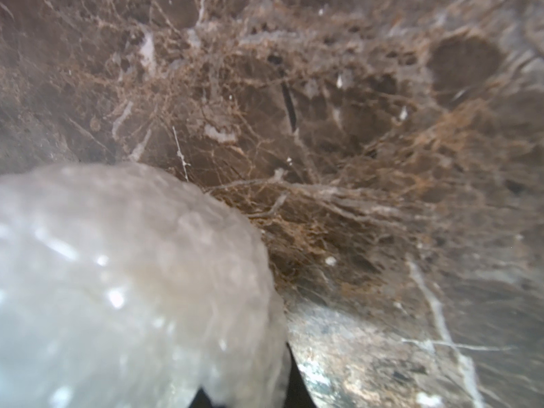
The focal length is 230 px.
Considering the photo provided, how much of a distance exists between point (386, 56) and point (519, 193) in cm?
5.4

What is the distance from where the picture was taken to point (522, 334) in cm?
8.4

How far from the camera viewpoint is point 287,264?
105 millimetres

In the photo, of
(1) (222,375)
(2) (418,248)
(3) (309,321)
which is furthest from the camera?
(3) (309,321)

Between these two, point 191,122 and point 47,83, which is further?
point 47,83

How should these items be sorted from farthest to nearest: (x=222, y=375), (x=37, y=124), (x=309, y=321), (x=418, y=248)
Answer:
(x=37, y=124)
(x=309, y=321)
(x=418, y=248)
(x=222, y=375)

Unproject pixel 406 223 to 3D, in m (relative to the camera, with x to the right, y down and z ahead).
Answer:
(0.047, 0.006, 0.085)

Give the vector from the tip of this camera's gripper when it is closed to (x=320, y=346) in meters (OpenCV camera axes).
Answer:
(0.031, 0.013, 0.017)

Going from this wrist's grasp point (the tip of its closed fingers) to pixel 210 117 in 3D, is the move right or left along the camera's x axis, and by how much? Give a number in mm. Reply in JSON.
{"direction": "left", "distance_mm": 19}

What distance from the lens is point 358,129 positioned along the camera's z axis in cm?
8.1

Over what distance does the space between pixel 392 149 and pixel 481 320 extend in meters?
0.065

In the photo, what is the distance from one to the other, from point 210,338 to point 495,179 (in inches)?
3.67

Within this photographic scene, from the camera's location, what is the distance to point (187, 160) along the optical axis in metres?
0.106

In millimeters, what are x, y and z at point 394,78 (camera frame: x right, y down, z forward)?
(37, -36, 74)

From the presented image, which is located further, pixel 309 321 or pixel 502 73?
pixel 309 321

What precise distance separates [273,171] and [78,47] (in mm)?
118

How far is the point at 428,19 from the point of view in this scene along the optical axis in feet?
0.222

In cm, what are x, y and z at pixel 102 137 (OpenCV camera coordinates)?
(-9.5, -3.5, 12.0)

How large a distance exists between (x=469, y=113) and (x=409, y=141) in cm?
1.5

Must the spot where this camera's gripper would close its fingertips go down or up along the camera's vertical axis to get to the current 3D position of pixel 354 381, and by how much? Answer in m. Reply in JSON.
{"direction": "down", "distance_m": 0.028}

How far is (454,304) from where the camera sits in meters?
0.088

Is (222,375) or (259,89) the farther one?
(259,89)

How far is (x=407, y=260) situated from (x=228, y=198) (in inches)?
2.93

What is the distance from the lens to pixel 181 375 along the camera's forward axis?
0.188 feet

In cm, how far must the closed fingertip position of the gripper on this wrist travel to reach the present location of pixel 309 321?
2.9

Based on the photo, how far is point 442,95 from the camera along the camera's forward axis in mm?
72

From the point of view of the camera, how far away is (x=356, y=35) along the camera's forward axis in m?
0.073
